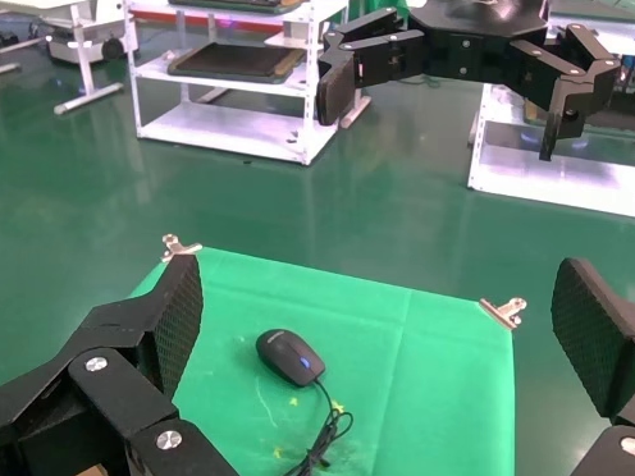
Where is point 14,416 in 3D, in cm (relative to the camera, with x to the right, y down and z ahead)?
(-5.1, 3.0, 9.6)

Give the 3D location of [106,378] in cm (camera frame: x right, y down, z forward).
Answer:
(-3.8, 2.6, 10.3)

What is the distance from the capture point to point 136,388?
100mm

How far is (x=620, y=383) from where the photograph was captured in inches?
4.76

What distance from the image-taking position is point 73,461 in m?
0.11

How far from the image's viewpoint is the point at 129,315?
0.13m

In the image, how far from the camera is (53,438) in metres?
0.10

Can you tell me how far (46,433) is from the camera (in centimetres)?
10.0

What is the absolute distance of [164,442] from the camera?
0.287ft

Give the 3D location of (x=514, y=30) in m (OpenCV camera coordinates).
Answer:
(0.117, -0.124, 0.324)

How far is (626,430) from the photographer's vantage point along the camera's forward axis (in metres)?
0.09

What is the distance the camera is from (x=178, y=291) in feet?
0.47
